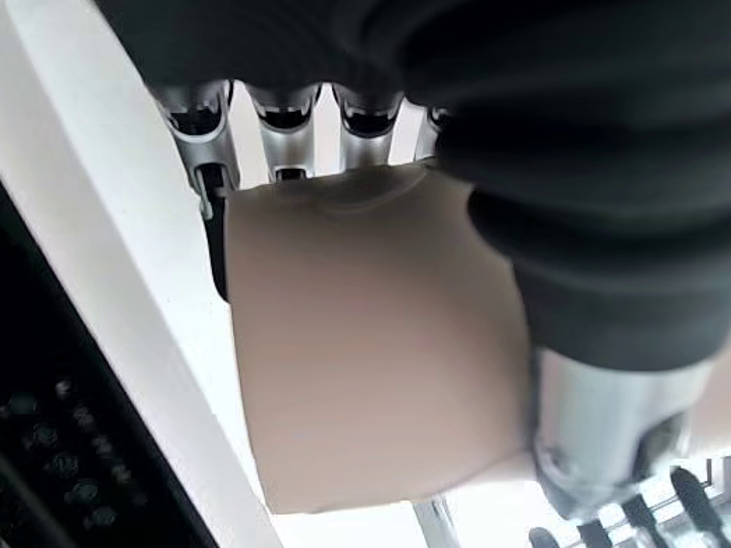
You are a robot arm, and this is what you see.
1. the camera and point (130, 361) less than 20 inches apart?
yep
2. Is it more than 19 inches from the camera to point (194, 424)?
nope
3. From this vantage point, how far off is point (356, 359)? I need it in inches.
approx. 3.3 inches
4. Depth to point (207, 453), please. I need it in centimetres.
approx. 23.5 centimetres
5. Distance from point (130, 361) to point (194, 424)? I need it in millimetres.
approx. 48 millimetres
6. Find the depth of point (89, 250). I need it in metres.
approx. 0.200 metres
